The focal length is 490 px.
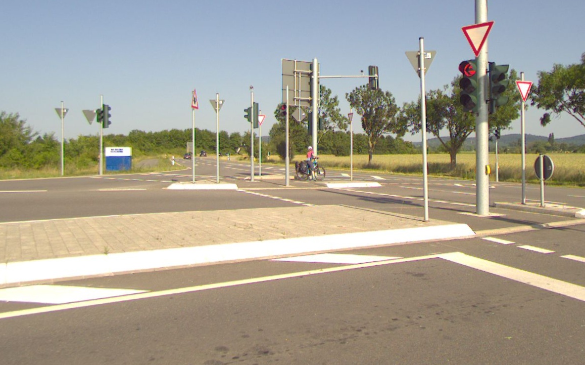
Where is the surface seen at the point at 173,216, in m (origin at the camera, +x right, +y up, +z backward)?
(-2.09, -0.56, -8.73)

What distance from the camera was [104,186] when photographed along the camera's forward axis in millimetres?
15201

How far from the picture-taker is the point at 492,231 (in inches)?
330

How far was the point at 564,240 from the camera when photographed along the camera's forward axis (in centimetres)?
768

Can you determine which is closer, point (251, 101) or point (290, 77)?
point (251, 101)

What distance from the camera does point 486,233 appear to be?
817 centimetres

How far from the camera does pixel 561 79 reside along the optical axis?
106 ft

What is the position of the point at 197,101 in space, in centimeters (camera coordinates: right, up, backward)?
(-345, 286, -1773)

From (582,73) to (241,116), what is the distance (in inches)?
889

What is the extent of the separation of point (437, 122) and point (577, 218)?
42.7 metres

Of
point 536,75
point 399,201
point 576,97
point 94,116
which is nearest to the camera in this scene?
point 399,201

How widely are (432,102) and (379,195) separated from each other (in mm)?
35991

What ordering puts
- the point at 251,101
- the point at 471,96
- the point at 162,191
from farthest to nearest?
the point at 251,101, the point at 162,191, the point at 471,96

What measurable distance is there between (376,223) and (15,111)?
46.0 m

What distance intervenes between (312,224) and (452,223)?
254 cm

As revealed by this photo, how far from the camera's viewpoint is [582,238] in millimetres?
7920

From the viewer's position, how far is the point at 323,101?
70018 millimetres

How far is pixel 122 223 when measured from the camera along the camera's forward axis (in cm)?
776

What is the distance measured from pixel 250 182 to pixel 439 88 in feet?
106

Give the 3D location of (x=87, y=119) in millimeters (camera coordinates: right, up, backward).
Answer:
(-10339, 3085, -24631)

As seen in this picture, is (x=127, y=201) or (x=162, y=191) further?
(x=162, y=191)

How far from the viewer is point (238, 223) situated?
8.09 meters

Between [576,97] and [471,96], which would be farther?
[576,97]
